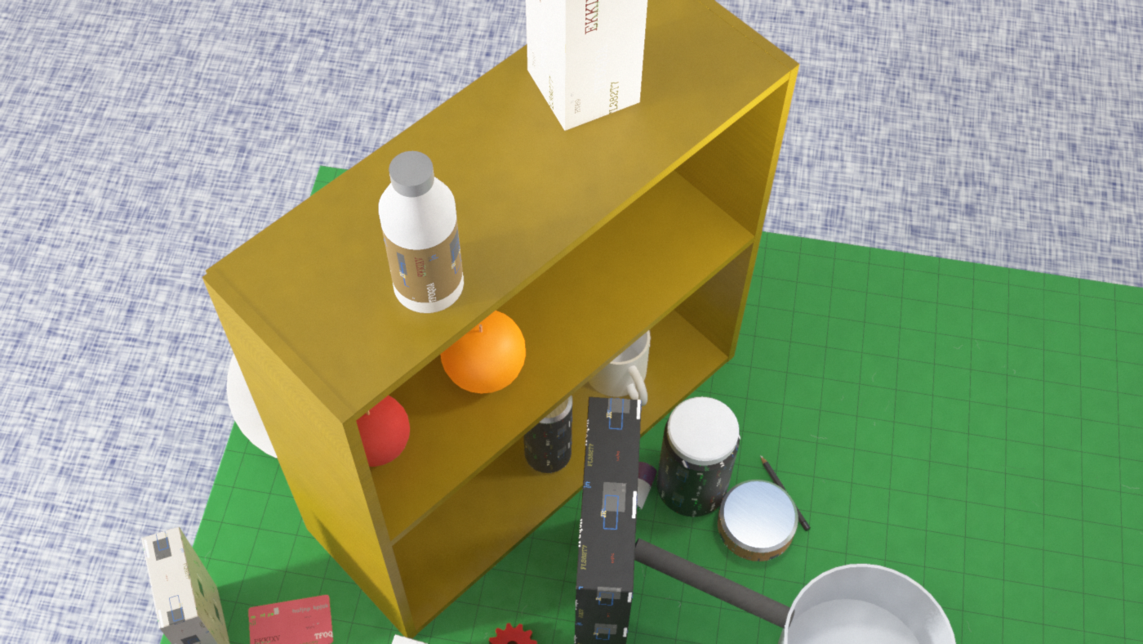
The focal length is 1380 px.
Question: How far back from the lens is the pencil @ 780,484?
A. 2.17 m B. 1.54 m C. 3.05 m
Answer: B

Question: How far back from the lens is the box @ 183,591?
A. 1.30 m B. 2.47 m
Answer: A

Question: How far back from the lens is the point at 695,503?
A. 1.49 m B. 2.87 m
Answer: A

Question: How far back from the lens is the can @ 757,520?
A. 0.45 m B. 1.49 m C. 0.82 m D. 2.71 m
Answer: B

